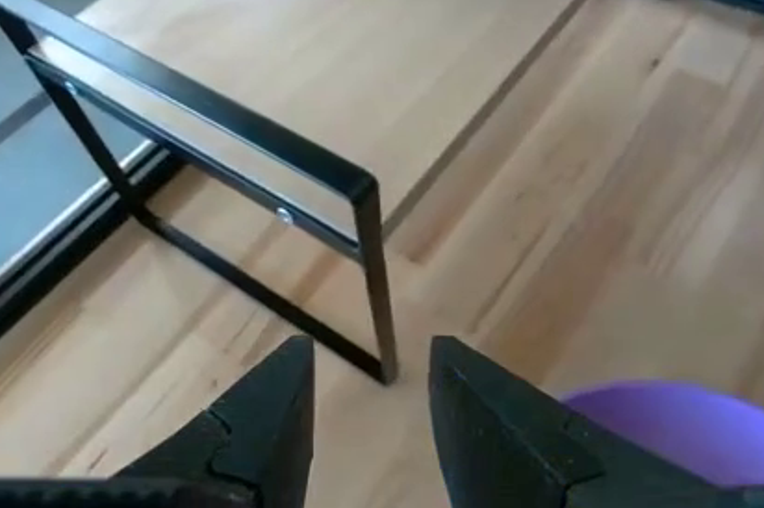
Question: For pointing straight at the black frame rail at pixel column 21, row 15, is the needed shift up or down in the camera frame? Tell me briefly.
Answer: Go up.

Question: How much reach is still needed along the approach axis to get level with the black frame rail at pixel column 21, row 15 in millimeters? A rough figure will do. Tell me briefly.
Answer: 163mm in the pointing direction.

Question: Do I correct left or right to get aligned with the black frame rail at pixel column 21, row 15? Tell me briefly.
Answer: The black frame rail at pixel column 21, row 15? left.

